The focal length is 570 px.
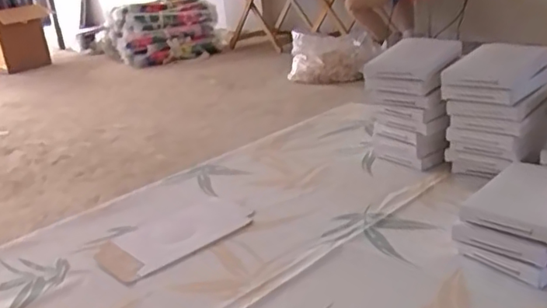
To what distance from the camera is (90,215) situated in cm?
75.5

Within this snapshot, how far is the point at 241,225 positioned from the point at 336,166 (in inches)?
8.14

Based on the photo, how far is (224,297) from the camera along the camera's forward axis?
540mm

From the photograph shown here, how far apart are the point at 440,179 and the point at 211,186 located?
12.07 inches

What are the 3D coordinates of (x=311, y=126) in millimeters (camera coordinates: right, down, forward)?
(67, -49, 1025)

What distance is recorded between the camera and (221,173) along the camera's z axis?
0.839 metres

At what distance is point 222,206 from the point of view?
2.408 feet

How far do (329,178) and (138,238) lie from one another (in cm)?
27.7

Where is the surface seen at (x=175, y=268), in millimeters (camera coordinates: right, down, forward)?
(-101, 118, 591)

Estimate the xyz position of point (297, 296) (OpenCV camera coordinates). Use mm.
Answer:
(22, 131, 527)

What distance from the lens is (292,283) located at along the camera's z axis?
0.549 m

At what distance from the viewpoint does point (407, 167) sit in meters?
0.794

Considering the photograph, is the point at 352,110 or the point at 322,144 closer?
the point at 322,144

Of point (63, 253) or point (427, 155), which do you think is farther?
point (427, 155)

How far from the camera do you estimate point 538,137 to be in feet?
2.139

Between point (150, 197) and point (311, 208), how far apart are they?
9.10 inches

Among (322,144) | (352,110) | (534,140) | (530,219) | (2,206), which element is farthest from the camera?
(2,206)

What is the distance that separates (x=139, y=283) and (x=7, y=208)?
1870 mm

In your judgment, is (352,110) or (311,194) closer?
(311,194)

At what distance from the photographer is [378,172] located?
0.790 m

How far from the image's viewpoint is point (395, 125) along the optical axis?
0.780m

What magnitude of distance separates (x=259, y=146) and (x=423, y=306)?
0.485 meters

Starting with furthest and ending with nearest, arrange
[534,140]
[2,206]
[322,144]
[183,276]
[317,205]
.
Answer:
[2,206] → [322,144] → [317,205] → [534,140] → [183,276]
